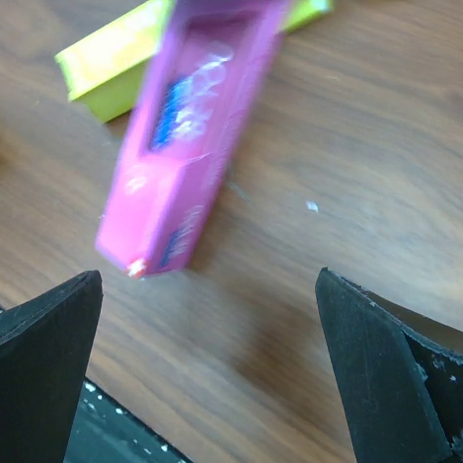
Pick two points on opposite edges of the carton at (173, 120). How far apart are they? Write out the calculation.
Physical size ≈ 5.0 cm
Edge pixels: (136, 107), (237, 142)
Apparent size = √((237 - 136)² + (142 - 107)²) = 107 px
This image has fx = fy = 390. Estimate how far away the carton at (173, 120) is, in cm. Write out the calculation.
Distance from the camera = focal length × physical size / apparent size = 390 × 5.0 / 107 = 18.2 cm
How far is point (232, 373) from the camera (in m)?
0.22
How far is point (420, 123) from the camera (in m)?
0.22
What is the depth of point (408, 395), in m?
0.08
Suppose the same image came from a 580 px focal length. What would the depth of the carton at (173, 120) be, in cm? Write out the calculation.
Distance from the camera = focal length × physical size / apparent size = 580 × 5.0 / 107 = 27.1 cm
